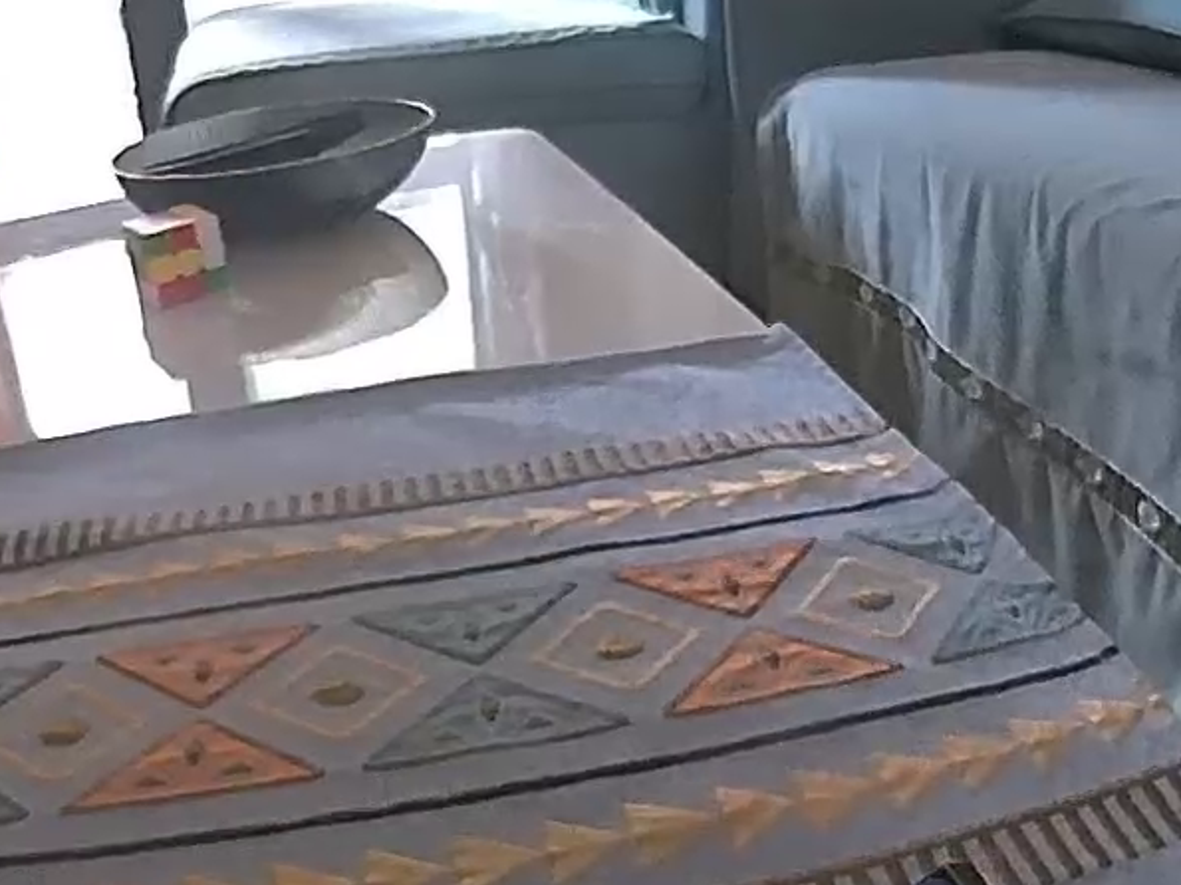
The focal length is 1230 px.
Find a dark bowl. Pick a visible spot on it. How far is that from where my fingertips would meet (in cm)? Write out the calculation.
Where the fingertips would meet: pixel (458, 881), depth ≈ 13.1 cm
Dark bowl: pixel (264, 185), depth ≈ 84.0 cm
Forward = object depth - fingertip depth = 84.0 - 13.1 = 70.9 cm
Right of the fingertips ≈ -14.0 cm
Down from the fingertips ≈ -30.5 cm
Distance = sqrt(forward^2 + right^2 + down^2) = sqrt(70.9^2 + (-14.0)^2 + (-30.5)^2) = 78.4 cm
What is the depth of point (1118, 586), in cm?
87.4
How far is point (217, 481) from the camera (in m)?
0.571
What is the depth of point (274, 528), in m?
0.527
